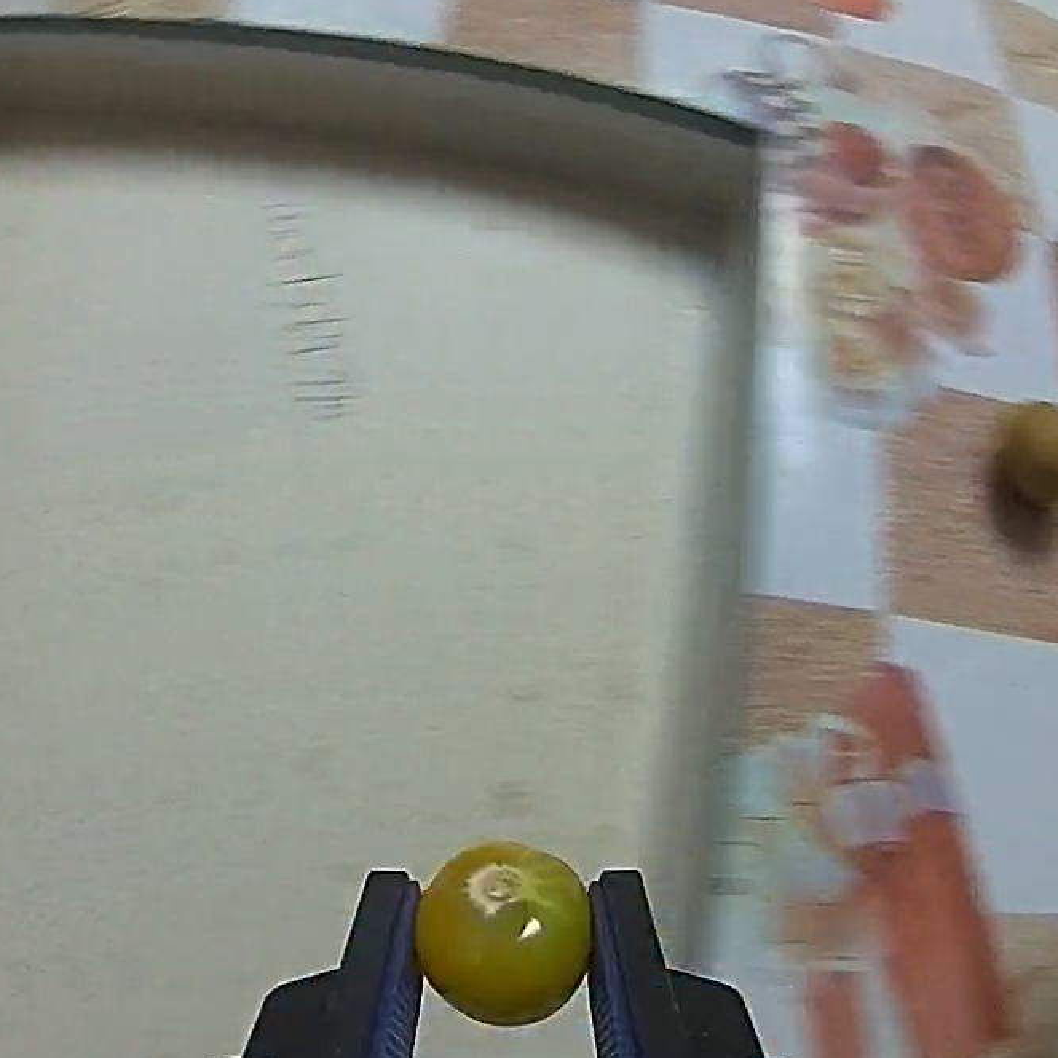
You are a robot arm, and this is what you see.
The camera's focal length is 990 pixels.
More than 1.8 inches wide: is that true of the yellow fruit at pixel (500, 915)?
No.
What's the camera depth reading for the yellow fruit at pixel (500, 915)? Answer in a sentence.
Judging by eye, the yellow fruit at pixel (500, 915) is 4.3 inches from the camera.
